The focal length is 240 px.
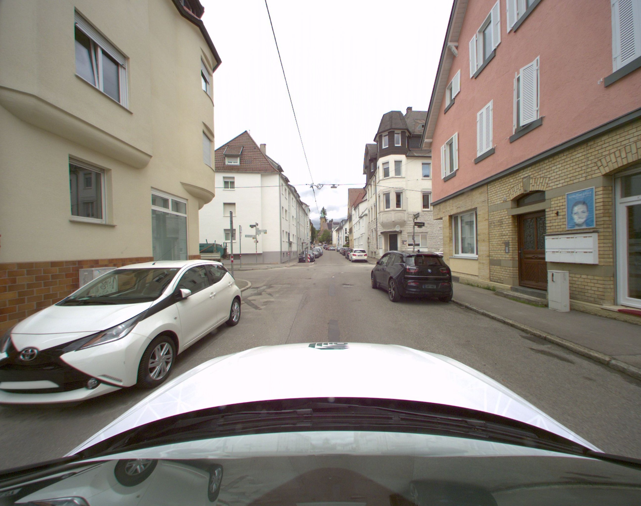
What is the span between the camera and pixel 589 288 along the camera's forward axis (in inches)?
210

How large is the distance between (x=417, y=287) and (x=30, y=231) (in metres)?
8.56

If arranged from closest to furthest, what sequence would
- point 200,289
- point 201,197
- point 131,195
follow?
point 200,289, point 131,195, point 201,197

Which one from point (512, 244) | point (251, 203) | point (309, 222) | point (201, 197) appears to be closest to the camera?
point (512, 244)

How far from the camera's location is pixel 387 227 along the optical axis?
83.0ft

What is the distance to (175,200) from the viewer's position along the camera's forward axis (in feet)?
29.4

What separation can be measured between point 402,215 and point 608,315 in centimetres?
2026

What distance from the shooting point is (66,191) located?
5.18 metres

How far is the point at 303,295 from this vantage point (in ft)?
27.9

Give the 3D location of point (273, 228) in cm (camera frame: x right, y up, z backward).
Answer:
(-572, 253, -2649)

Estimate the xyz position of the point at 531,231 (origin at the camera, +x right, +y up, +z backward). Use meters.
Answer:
(6.10, 0.57, -7.07)

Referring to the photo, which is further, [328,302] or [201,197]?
[201,197]

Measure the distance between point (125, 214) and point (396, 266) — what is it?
787 cm

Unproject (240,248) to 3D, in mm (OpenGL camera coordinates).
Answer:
(-9113, 371, -25744)

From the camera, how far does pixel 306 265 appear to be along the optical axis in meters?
22.2

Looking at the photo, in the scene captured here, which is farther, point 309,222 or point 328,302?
point 309,222

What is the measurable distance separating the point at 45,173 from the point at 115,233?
1847 millimetres

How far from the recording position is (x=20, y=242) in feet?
14.4

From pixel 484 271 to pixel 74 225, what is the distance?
12.1m

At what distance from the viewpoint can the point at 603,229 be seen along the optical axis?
16.7 ft

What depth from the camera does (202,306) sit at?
12.7 feet

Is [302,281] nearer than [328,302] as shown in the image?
No

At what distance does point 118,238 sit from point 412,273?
8.07 m
